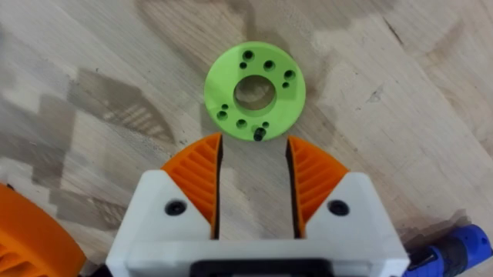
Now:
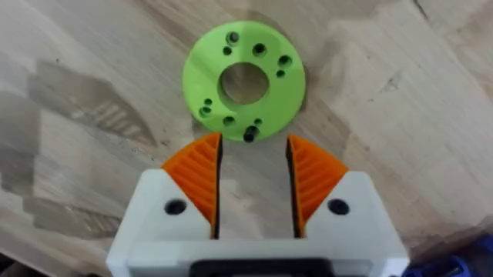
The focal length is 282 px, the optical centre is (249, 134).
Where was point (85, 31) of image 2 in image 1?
[123, 46]
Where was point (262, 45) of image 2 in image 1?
[271, 62]
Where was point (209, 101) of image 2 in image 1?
[226, 107]
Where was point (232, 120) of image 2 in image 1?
[243, 122]
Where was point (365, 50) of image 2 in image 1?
[354, 67]
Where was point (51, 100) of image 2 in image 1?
[87, 103]
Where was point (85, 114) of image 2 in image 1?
[115, 115]
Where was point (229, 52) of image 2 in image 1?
[245, 67]
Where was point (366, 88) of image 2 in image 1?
[354, 98]
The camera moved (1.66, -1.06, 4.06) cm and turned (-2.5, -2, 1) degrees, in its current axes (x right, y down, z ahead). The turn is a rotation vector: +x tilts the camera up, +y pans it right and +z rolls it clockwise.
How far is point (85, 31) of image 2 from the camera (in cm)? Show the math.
Match in image 1: (123, 46)
Lens distortion: small
Without the rotation = (123, 46) rotated by (2.5, 2, -1) degrees = (131, 36)
Disparity in x = 131 - 85 = 46 px
Pixels from centre = 131 - 249 = -118 px
Depth = (focal length · move right - pixels from centre · move ahead) / disparity = (282 · 1.66 - (-118) · 4.06) / 46 = (468.12 - (-479.08)) / 46 = 947.2 / 46 = 20.6 cm
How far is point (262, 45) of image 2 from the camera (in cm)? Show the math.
Match in image 1: (271, 62)
Lens distortion: small
Without the rotation = (271, 62) rotated by (2.5, 2, -1) degrees = (280, 48)
Disparity in x = 280 - 262 = 18 px
Pixels from centre = 280 - 249 = 31 px
Depth = (focal length · move right - pixels from centre · move ahead) / disparity = (282 · 1.66 - 31 · 4.06) / 18 = (468.12 - 125.86) / 18 = 342.26 / 18 = 19.0 cm
